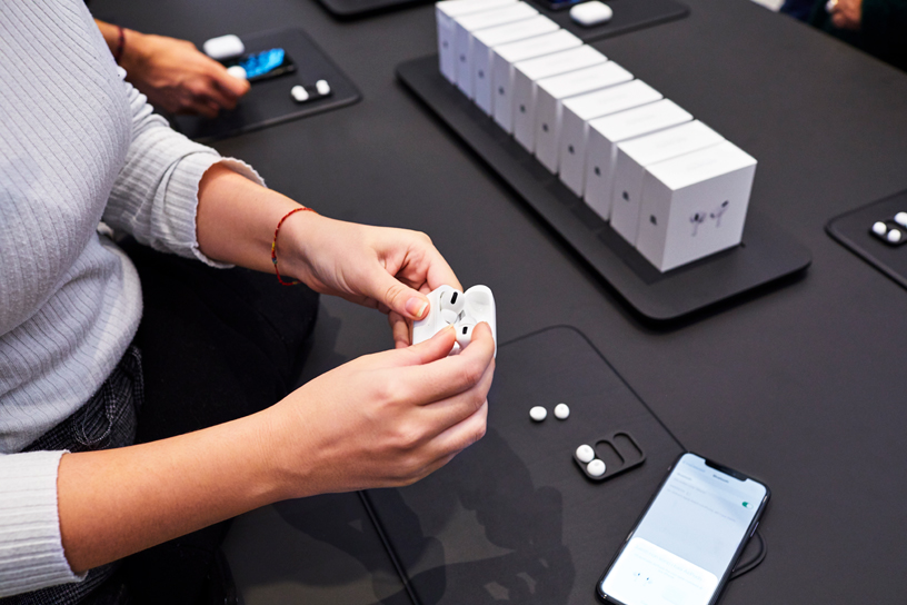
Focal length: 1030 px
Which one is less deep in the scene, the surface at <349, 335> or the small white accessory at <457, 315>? The small white accessory at <457, 315>
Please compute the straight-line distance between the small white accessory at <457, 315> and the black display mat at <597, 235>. About 0.246 metres
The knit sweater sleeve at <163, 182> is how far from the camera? About 0.847 metres
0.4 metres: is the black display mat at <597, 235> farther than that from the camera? Yes
